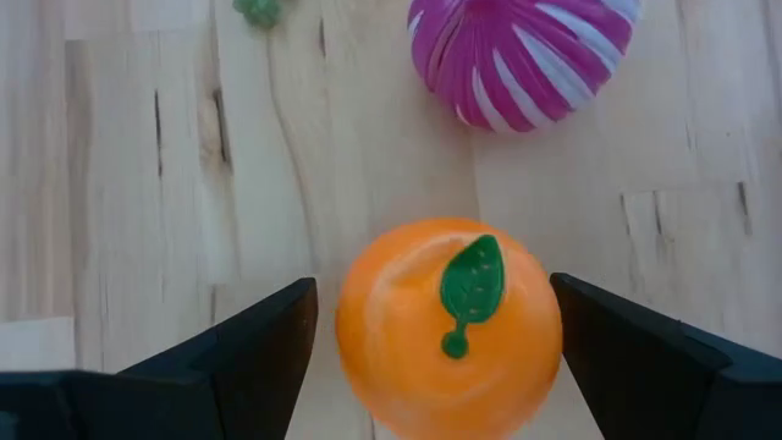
Does the orange toy fruit at (449, 324) lie closer than 2 inches to the tips of the claw? Answer yes or no. yes
